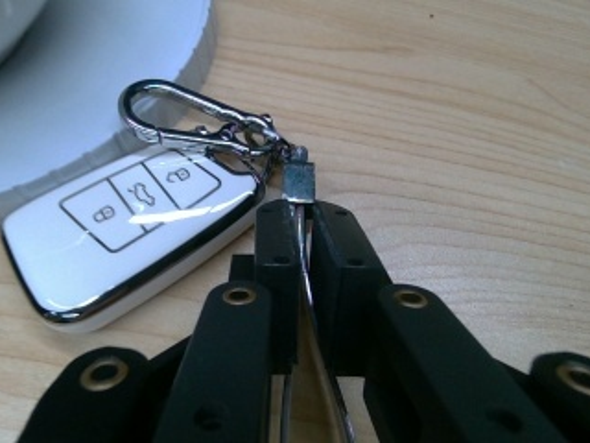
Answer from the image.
If the robot picked up the white car key fob, it would carry it to the silver carabiner by moving it to the right in the frame.
Sliding the white car key fob over to the silver carabiner would move it in the image in this vertical direction: up.
